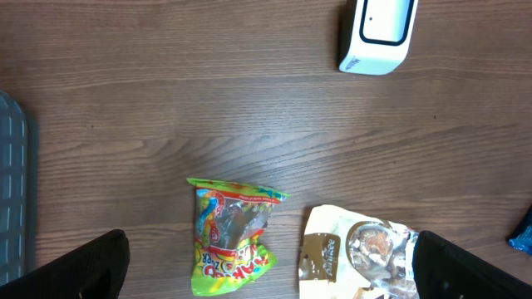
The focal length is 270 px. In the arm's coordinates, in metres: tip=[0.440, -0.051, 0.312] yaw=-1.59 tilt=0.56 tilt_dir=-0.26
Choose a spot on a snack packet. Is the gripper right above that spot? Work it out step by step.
Snack packet: pixel (235, 204)
Spot straight below the gripper: (236, 190)
Error right in the image ≈ -0.001 m
Error up in the image ≈ -0.018 m
Image right, in the arm's axes = (cos(yaw), sin(yaw)) = (cos(-1.59), sin(-1.59)) = (-0.019, -1.000)
Image up, in the arm's axes = (-sin(yaw), cos(yaw)) = (1.000, -0.019)
Move = error right × image right + error up × image up = -0.001 × (-0.019, -1.000) + (-0.018) × (1.000, -0.019) = (-0.018, 0.001) m
New position = tip + move = (0.440, -0.051) + (-0.018, 0.001) = (0.422, -0.050) m
Length of the move = √((-0.018)² + 0.001²) = 0.018 m
Lined up (within 0.02 m)? 0.018 < 0.02, so yes
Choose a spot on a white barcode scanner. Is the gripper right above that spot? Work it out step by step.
White barcode scanner: pixel (377, 20)
Spot straight below the gripper: (236, 190)
Error right in the image ≈ 0.189 m
Error up in the image ≈ 0.242 m
Image right, in the arm's axes = (cos(yaw), sin(yaw)) = (cos(-1.59), sin(-1.59)) = (-0.019, -1.000)
Image up, in the arm's axes = (-sin(yaw), cos(yaw)) = (1.000, -0.019)
Move = error right × image right + error up × image up = 0.189 × (-0.019, -1.000) + 0.242 × (1.000, -0.019) = (0.238, -0.194) m
New position = tip + move = (0.440, -0.051) + (0.238, -0.194) = (0.678, -0.245) m
Length of the move = √(0.238² + (-0.194)²) = 0.307 m
Lined up (within 0.02 m)? 0.307 ≥ 0.02, so no
